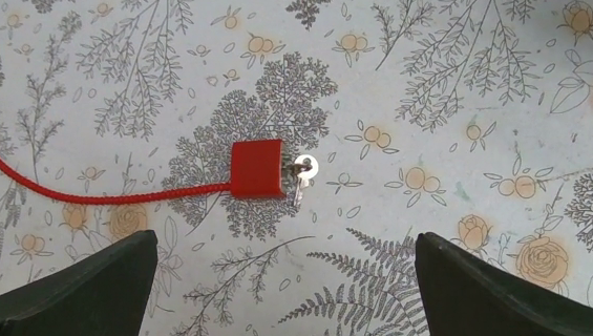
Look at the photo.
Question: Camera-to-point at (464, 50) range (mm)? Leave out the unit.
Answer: 274

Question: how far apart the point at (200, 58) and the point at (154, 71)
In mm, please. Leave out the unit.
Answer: 33

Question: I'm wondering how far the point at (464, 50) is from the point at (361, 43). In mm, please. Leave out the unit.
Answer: 62

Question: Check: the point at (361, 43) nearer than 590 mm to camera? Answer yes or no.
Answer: Yes

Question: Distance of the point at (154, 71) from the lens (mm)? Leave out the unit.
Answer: 305

